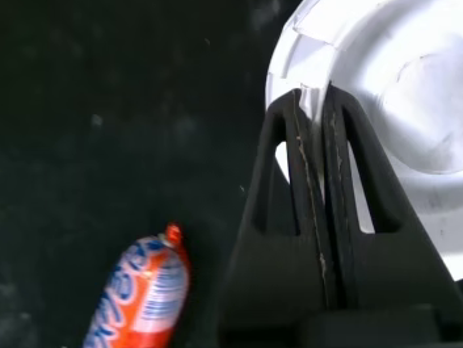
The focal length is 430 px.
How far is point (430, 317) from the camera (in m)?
0.062
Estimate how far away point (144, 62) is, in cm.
15.9
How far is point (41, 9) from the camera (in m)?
0.157
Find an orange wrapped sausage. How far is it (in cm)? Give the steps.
Location: (139, 300)
Edge pixels: (109, 280), (182, 308)
Span in the image = √((182 − 109)² + (308 − 280)²) = 78 px
True span ≈ 2.8 cm
Distance = focal length × true span / span in the image = 430 × 2.8 / 78 = 15.4 cm
